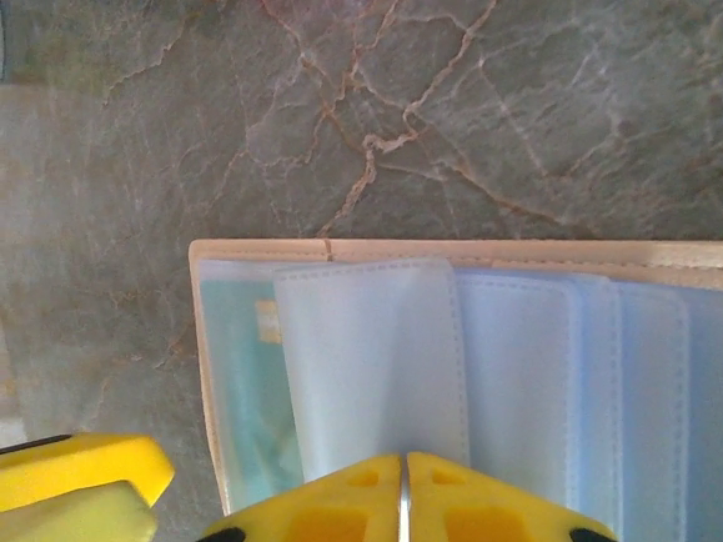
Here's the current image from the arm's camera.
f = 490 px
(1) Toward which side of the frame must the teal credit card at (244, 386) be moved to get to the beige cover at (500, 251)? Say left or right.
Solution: right
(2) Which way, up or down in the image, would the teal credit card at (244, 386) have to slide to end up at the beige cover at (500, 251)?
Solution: up
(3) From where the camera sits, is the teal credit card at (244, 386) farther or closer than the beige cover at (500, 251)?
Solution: farther
